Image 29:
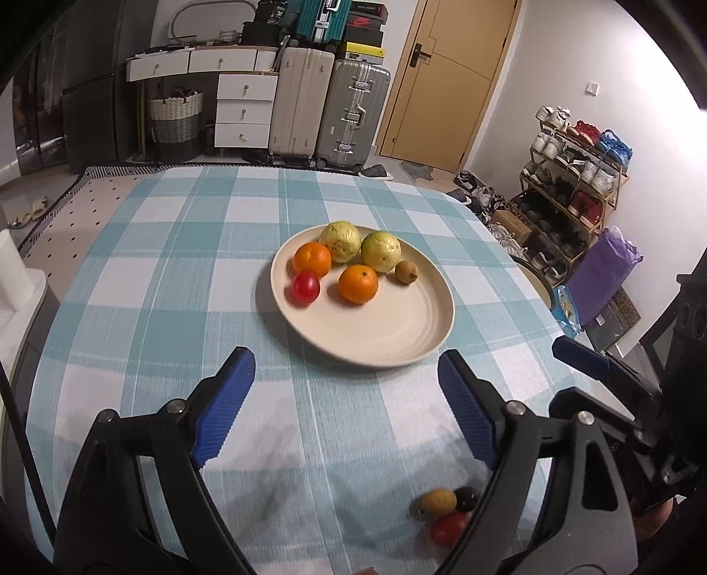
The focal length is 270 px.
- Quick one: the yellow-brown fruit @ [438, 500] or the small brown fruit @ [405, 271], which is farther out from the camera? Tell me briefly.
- The farther one is the small brown fruit.
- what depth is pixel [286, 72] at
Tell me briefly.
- The camera is 1.353 m from pixel [286, 72].
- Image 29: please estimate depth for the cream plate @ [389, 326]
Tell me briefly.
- 0.316 m.
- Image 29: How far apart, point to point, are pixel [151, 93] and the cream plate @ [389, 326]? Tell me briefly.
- It's about 2.253 m.
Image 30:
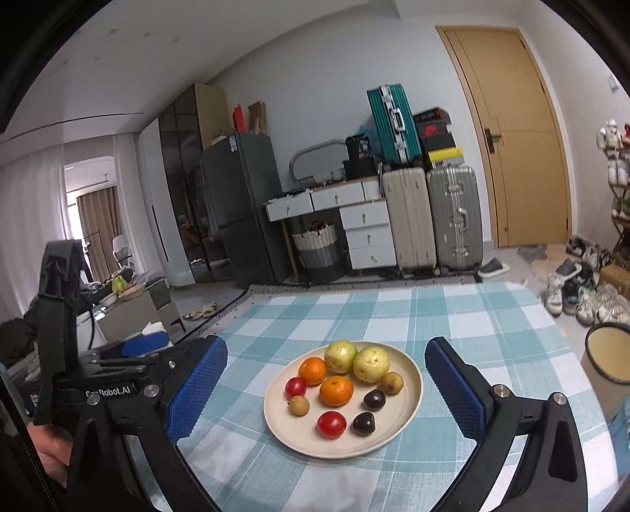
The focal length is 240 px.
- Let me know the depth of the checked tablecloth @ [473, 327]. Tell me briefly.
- It's about 0.390 m away.
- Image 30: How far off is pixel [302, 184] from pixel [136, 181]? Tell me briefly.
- 2.842 m or so.
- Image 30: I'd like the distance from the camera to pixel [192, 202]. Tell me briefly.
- That's 2.641 m.
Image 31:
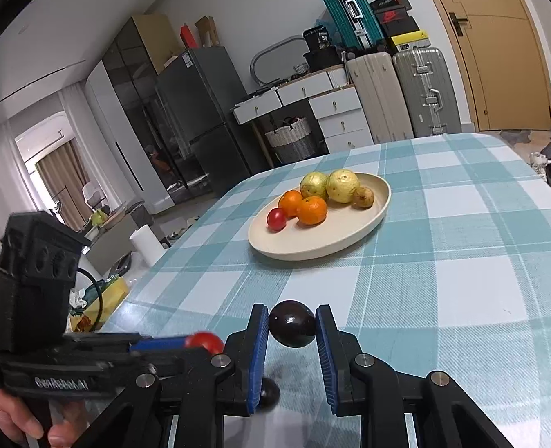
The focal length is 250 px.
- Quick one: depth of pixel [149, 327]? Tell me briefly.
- Maybe 0.327 m.
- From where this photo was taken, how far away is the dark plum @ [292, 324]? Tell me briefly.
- It's about 0.117 m away.
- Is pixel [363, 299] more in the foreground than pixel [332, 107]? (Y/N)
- Y.
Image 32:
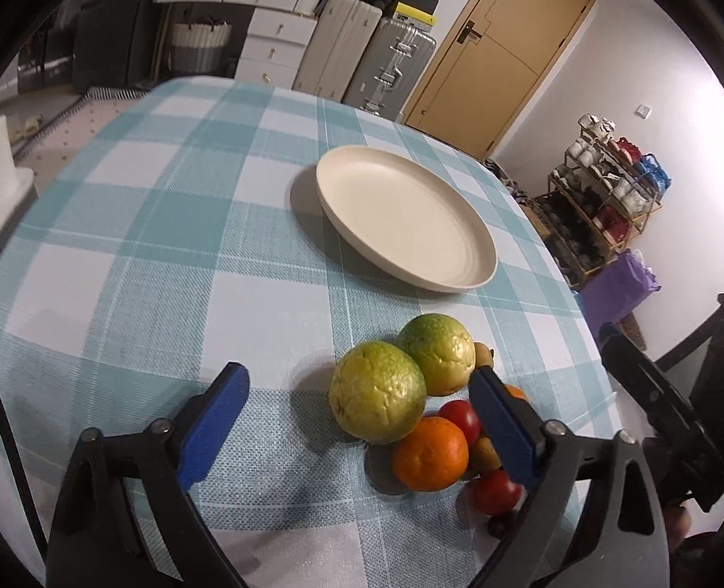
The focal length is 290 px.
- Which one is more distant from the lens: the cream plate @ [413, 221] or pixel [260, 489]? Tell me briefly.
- The cream plate @ [413, 221] sits farther back.
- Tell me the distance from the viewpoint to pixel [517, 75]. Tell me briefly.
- That's 1.825 m.
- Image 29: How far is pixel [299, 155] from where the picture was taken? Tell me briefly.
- Maybe 1.812 m.
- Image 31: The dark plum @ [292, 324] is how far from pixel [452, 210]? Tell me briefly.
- It comes to 0.281 m.
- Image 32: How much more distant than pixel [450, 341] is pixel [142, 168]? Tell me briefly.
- 0.041 m more distance.
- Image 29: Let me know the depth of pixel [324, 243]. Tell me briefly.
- Estimated at 0.351 m.
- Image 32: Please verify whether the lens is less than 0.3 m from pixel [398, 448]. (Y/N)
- Y.
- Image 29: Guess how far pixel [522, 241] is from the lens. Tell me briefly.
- Its depth is about 1.699 m.
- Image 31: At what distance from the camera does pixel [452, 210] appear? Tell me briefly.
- That's 0.271 m.
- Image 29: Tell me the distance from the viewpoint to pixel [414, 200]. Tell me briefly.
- The camera is 0.621 m from pixel [414, 200].
